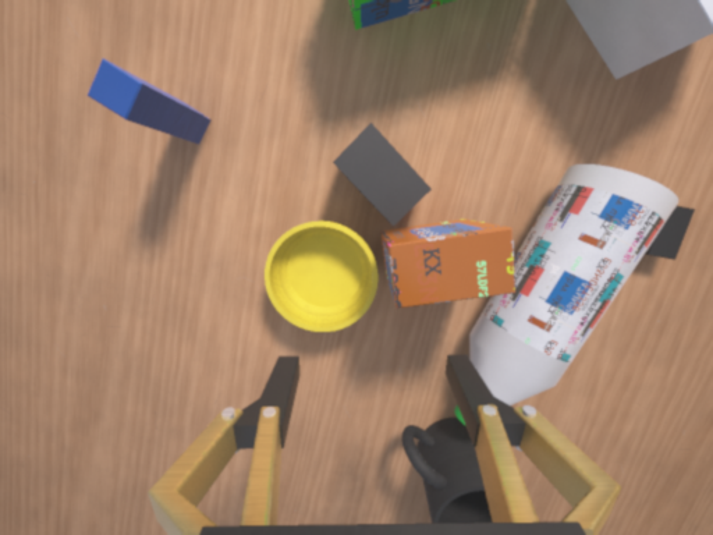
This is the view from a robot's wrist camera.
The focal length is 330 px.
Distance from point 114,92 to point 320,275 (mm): 175 millimetres
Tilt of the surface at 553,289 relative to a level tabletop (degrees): 33 degrees
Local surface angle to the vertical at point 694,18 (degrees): 0 degrees
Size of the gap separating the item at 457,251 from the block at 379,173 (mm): 6 millimetres
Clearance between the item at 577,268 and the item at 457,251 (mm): 20 millimetres
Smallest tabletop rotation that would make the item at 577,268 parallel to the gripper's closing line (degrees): 65 degrees
